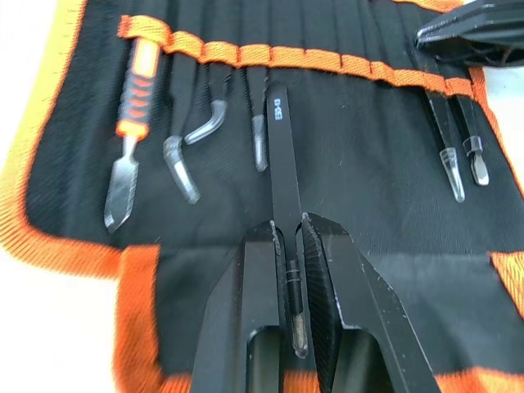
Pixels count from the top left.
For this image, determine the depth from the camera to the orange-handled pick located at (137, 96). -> The depth is 11.4 cm.
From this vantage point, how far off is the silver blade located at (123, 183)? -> 10.6 cm.
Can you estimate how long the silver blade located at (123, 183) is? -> Probably 2.6 cm.
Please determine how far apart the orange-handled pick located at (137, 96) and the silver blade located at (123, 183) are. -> I'd say 3.3 cm.
